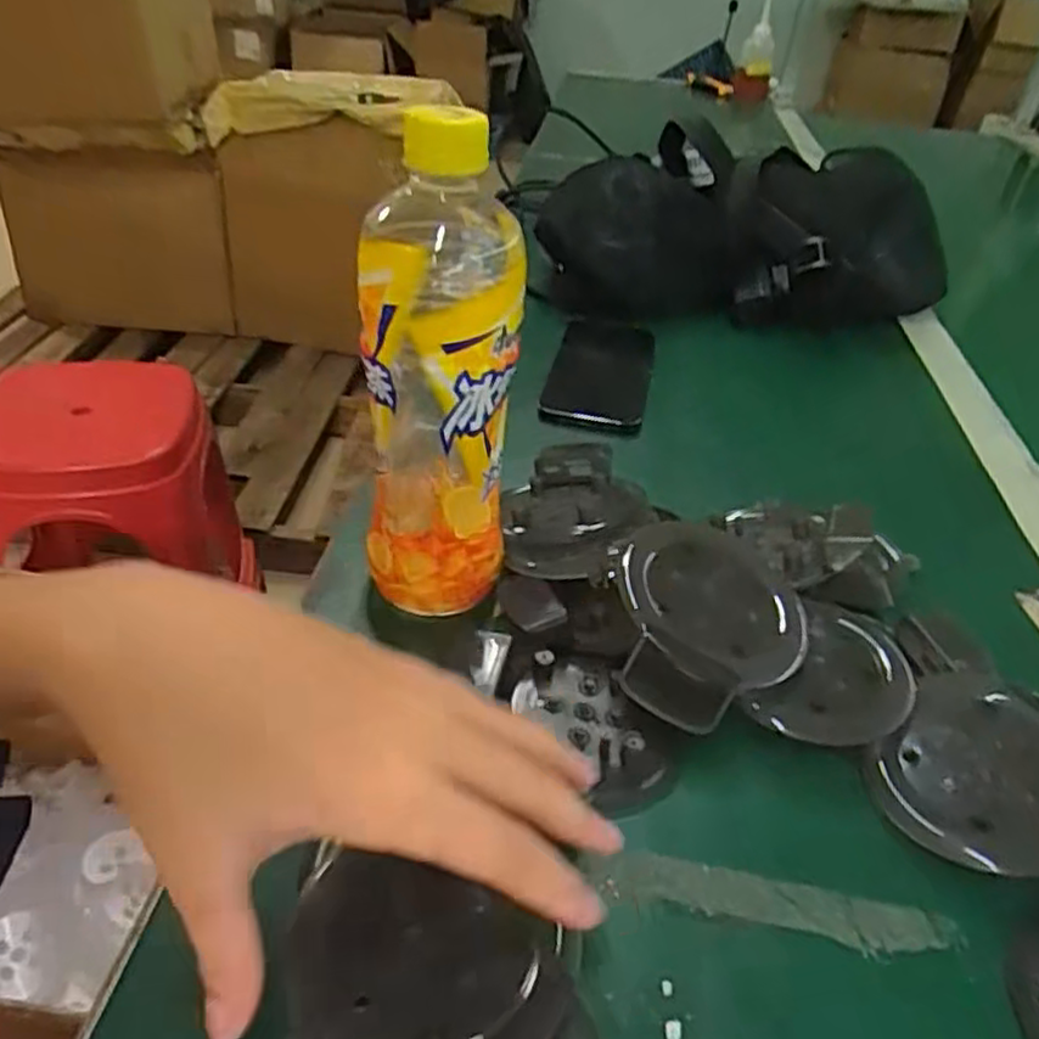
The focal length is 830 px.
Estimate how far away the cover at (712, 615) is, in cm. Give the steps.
Opposite edges: (706, 523), (706, 734)
Actual size: about 9.5 cm
Size in pixels = 734 - 523 = 211 px
Depth = focal length * actual size / size in pixels = 830 * 9.5 / 211 = 37.4 cm
